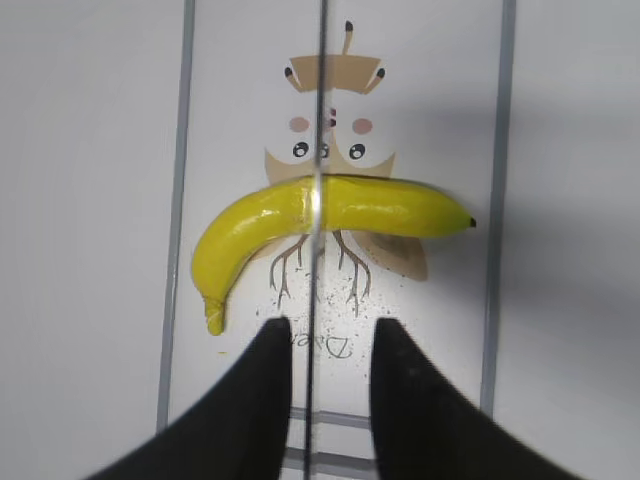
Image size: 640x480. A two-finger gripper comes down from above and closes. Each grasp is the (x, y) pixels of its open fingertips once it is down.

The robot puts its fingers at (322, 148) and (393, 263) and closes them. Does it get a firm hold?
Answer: Yes

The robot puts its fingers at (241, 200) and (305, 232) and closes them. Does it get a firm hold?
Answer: No

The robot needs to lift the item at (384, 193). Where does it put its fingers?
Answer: [[284, 166], [322, 252]]

